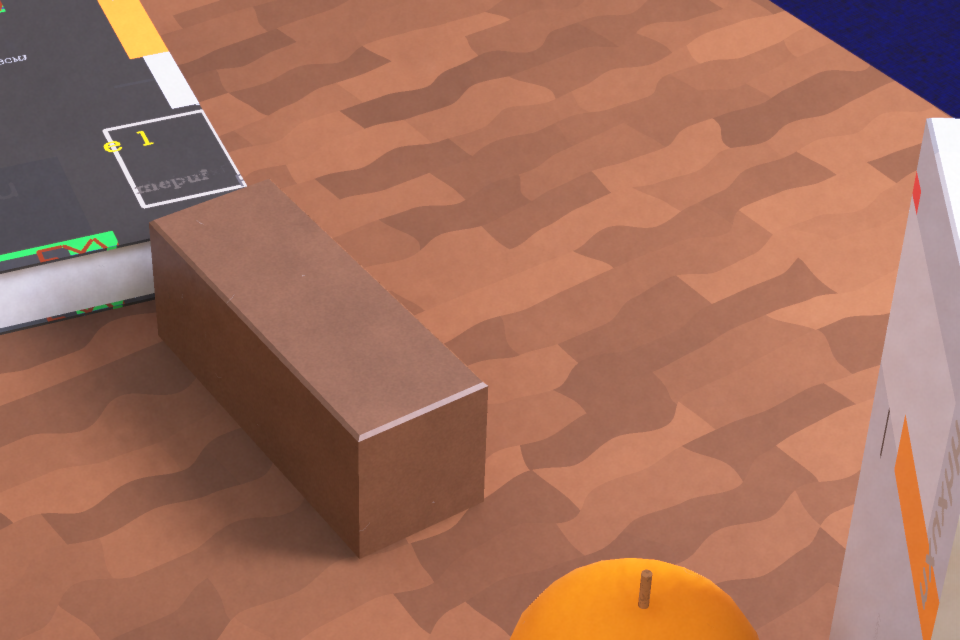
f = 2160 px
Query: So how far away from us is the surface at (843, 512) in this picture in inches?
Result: 23.7
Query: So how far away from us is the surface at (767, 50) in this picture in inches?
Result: 31.2
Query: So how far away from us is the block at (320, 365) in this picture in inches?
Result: 22.7
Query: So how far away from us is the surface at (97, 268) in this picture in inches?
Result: 25.8
